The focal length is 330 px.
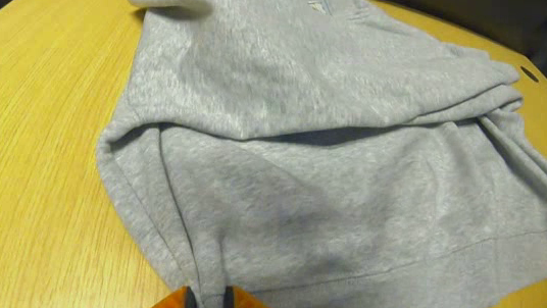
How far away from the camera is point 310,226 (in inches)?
6.67

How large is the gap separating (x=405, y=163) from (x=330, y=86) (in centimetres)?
8.1

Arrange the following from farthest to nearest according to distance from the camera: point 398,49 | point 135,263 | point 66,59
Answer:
point 398,49, point 66,59, point 135,263

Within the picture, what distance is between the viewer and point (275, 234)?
16.3cm

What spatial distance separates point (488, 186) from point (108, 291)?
26.6 cm

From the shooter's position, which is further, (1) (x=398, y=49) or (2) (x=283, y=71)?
(1) (x=398, y=49)

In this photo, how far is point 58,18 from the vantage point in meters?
0.28

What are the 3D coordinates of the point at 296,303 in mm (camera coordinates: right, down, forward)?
(14, 81, 143)

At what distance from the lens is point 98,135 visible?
0.624 feet

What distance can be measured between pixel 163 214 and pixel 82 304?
0.07m

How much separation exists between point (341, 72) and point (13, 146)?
24.8 centimetres

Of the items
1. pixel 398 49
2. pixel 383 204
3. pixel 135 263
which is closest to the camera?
pixel 135 263

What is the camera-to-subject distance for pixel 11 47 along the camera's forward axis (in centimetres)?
23.0

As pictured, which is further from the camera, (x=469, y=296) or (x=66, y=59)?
(x=66, y=59)

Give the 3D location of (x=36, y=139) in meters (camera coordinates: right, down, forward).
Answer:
(-0.155, -0.012, 0.175)

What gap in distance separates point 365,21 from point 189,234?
34.7cm

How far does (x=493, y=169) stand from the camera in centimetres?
23.8

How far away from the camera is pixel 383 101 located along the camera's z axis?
239mm

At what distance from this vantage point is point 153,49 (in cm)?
22.2

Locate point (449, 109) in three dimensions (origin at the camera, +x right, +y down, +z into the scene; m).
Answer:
(0.161, -0.044, 0.263)

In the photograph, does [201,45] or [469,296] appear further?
[201,45]

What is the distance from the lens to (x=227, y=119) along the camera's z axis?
197 mm

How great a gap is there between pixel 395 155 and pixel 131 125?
0.573ft
